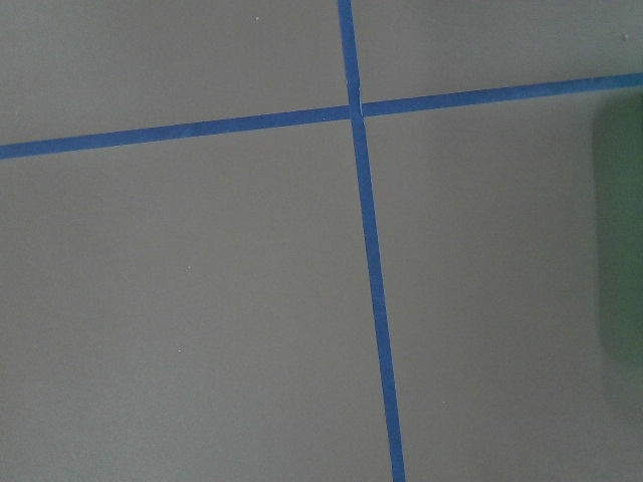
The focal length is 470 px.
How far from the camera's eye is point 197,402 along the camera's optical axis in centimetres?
35.7

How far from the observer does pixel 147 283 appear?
35.0cm

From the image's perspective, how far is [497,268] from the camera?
1.167ft

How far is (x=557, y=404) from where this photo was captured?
36.5 cm

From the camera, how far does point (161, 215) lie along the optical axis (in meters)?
0.346

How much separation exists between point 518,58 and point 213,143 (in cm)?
23.4

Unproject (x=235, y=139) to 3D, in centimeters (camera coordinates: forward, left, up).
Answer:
(34.3, 6.3, 7.7)

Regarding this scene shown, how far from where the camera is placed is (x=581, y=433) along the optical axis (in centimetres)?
36.7

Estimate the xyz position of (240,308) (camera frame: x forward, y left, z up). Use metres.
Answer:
(0.353, 0.061, -0.050)

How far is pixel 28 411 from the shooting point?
13.95 inches

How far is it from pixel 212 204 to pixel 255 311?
0.087m

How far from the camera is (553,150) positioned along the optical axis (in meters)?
0.350

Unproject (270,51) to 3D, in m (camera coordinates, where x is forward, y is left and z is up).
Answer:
(0.339, 0.037, 0.139)

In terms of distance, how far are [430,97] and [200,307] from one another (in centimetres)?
23.2

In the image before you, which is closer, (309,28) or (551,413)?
(309,28)

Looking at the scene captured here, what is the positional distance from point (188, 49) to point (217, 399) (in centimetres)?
26.1

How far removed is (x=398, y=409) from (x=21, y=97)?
1.195ft

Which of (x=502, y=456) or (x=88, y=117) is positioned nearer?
(x=88, y=117)

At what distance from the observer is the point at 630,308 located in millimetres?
359

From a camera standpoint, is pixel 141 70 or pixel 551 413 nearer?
pixel 141 70

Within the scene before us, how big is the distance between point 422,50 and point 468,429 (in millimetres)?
291
